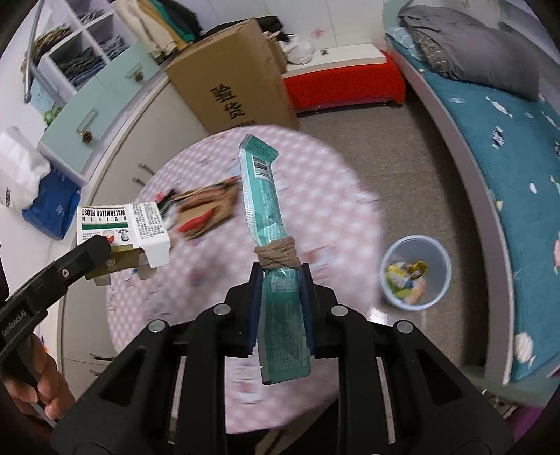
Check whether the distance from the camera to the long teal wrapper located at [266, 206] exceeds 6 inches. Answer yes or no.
No.
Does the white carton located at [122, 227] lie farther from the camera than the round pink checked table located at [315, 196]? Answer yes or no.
No.
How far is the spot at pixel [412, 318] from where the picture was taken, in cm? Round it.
About 71 centimeters.
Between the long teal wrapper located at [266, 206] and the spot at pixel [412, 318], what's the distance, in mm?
About 911 millimeters.
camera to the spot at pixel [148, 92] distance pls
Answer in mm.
About 829 millimeters.
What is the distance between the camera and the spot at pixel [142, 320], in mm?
About 297 millimeters.
